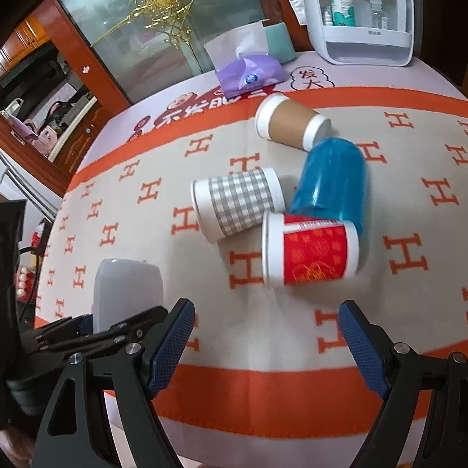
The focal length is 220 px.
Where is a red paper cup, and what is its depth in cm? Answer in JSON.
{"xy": [303, 249], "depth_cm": 17.5}
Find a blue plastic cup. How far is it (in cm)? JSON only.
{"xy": [331, 189], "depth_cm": 19.3}
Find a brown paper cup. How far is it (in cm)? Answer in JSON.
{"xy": [283, 121], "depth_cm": 25.7}
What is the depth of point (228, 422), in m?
0.184
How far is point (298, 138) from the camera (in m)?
0.263
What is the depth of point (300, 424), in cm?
17.0
